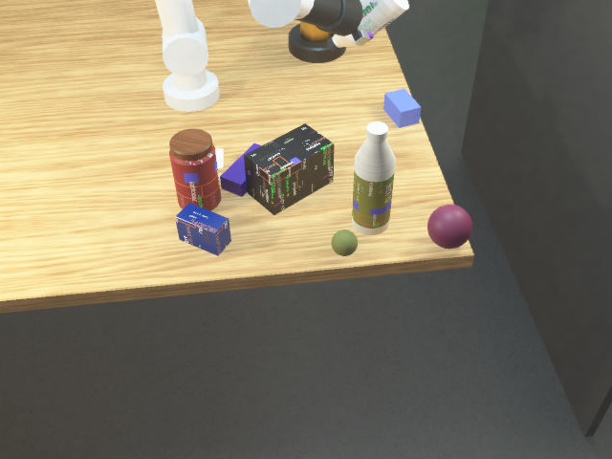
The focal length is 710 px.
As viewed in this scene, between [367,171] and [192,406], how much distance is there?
0.814m

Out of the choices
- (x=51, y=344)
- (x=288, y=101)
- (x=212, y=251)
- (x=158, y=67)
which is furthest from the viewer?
(x=51, y=344)

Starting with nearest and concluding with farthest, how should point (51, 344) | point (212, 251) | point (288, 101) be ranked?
point (212, 251) → point (288, 101) → point (51, 344)

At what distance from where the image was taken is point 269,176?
1092 millimetres

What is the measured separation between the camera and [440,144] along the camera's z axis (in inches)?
88.20

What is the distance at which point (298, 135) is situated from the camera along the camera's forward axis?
3.803ft

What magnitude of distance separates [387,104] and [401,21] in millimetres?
1595

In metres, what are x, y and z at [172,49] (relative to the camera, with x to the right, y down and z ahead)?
(-0.234, -0.316, 1.254)

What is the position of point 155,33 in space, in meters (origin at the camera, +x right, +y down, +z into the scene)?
(-0.327, -0.424, 1.552)

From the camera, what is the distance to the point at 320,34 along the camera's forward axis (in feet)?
4.727

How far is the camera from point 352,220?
1121 mm

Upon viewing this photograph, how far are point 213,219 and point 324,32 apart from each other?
56.2cm

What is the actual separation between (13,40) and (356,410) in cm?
109.3

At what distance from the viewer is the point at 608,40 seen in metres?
1.279

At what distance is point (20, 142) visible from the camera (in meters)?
1.284

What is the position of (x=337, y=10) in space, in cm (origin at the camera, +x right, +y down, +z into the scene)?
(5.3, -36.9, 120.8)

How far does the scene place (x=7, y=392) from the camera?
1.619m

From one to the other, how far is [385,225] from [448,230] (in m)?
0.107

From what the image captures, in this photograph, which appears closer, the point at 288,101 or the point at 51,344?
the point at 288,101

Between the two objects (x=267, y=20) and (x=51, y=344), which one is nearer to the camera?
(x=267, y=20)

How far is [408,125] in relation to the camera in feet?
4.290

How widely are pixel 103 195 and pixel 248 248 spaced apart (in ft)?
0.901
